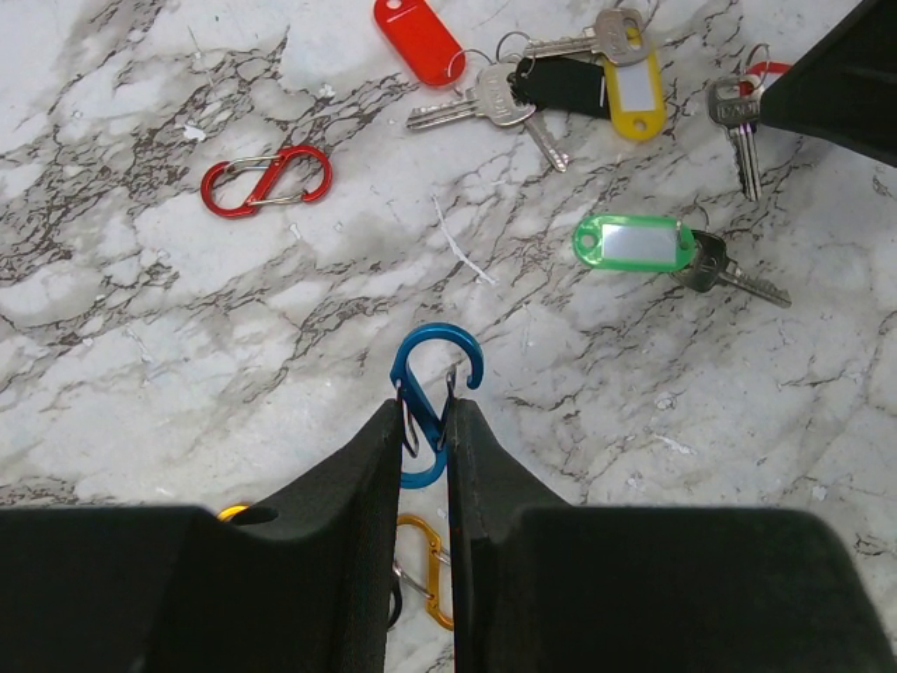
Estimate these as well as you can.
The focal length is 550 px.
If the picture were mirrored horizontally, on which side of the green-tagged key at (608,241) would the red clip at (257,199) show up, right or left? right
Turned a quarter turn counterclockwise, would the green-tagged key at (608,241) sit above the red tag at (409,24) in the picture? yes
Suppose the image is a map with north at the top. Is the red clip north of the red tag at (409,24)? no
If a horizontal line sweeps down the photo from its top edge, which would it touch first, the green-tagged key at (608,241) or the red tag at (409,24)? the red tag
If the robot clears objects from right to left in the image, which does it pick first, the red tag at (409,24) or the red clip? the red tag
